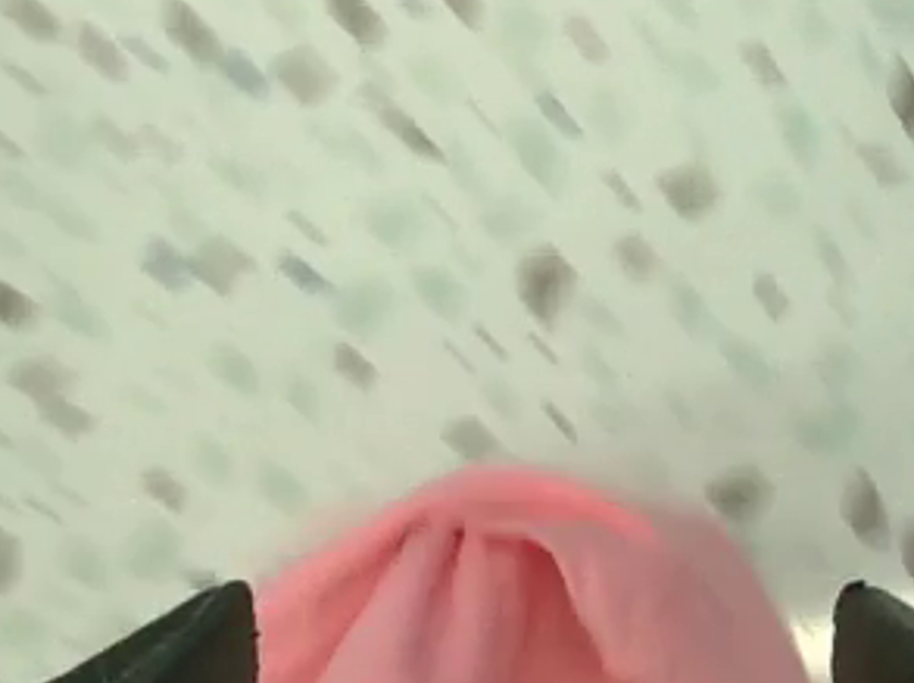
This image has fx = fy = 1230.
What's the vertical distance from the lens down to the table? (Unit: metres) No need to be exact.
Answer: 0.39
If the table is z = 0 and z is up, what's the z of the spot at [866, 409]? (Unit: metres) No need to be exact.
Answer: 0.00
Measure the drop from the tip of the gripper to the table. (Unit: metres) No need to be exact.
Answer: 0.24
